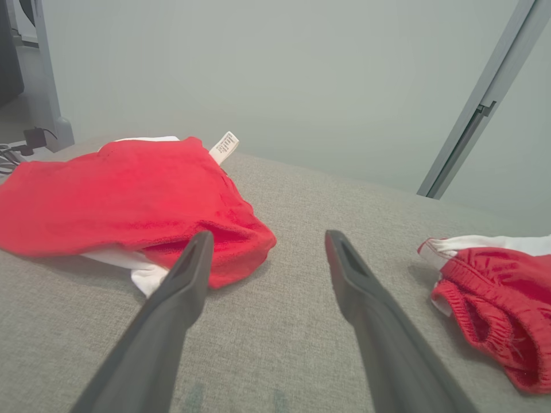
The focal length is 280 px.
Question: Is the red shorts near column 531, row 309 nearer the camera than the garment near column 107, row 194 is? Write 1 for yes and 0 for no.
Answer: 1

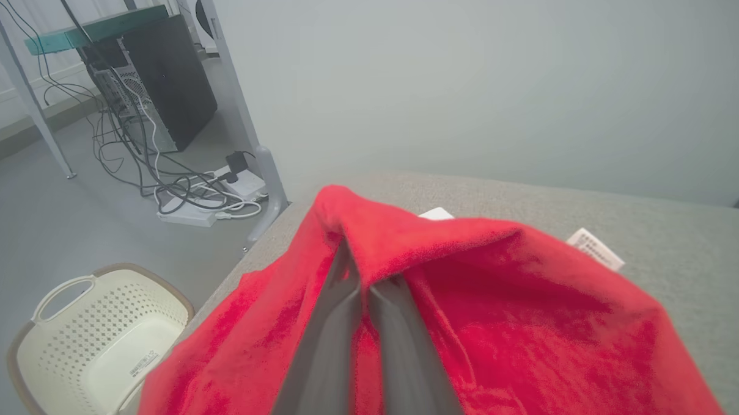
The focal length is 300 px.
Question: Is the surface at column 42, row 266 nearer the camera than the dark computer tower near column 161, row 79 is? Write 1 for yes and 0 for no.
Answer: 1

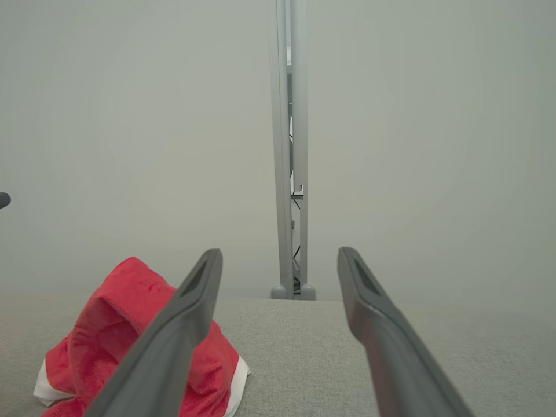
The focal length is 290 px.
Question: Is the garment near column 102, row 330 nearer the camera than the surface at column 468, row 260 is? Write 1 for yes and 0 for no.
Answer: 1

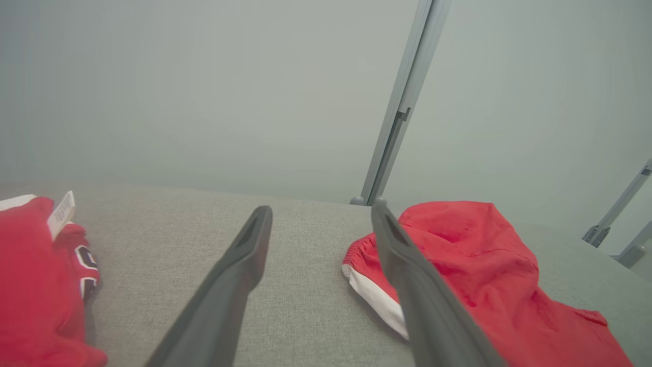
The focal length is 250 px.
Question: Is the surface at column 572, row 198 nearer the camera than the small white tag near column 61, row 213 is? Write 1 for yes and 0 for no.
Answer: 0

